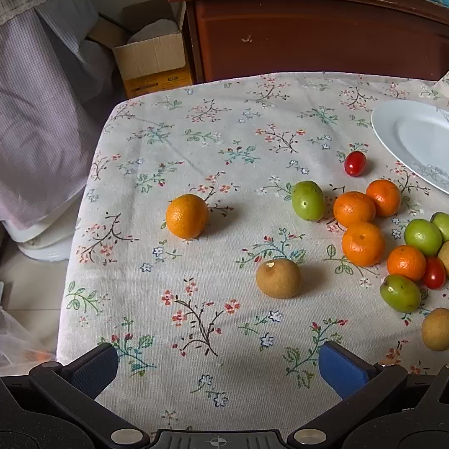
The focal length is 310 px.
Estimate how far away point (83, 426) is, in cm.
6.3
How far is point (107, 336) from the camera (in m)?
0.203
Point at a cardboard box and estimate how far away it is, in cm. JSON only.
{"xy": [152, 60], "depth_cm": 45.7}
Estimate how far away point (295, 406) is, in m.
0.171
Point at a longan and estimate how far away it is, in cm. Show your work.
Position in the image: (278, 278)
Endpoints: (255, 278), (302, 278)
Apparent size = 302 - 255 = 47 px
Actual size ≈ 3.0 cm
Depth = focal length × actual size / apparent size = 310 × 3.0 / 47 = 19.8 cm
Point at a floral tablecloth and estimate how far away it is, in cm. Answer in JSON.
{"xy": [219, 316], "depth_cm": 20.8}
